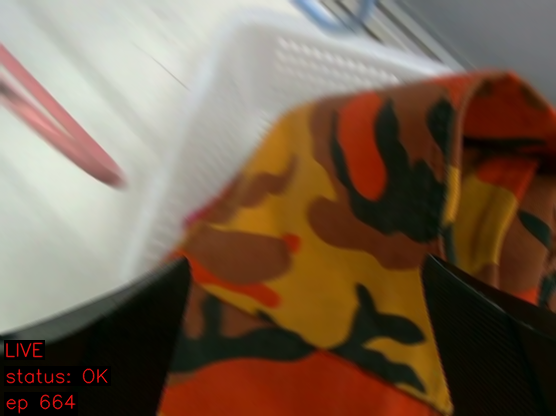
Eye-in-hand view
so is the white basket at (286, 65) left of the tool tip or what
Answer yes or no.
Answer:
Yes.
